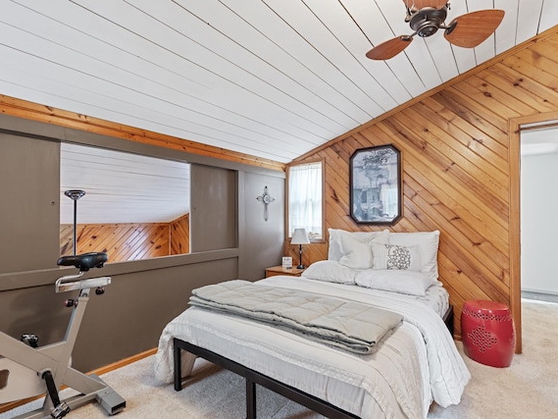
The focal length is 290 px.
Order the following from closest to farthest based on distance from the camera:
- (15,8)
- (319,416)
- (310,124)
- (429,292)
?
(15,8), (319,416), (429,292), (310,124)

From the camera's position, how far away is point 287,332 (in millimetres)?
1705

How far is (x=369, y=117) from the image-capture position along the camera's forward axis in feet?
11.5

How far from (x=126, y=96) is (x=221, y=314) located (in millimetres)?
1777

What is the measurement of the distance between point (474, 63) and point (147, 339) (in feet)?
13.8

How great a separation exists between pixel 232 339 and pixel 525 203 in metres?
4.98

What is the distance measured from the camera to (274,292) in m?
2.25

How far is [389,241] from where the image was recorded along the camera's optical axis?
10.5 feet

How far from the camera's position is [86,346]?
96.4 inches

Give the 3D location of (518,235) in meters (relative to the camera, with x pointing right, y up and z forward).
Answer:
(2.29, -0.25, 2.76)

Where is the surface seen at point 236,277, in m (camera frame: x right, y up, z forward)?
(-0.53, -0.86, 3.78)

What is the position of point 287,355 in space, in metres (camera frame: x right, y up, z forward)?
(0.05, -0.78, 1.58)

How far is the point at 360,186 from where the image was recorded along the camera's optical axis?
3.71m

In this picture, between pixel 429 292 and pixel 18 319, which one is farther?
pixel 429 292

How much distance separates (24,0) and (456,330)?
13.6ft

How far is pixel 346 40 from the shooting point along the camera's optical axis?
2.17 metres

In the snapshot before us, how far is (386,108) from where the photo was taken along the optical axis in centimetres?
339

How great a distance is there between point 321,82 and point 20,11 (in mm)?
2025

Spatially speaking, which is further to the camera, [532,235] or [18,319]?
[532,235]

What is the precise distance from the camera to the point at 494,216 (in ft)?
9.39

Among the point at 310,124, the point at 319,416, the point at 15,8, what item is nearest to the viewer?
the point at 15,8

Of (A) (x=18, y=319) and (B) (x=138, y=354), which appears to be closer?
(A) (x=18, y=319)

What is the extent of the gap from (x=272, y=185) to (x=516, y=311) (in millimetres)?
3110
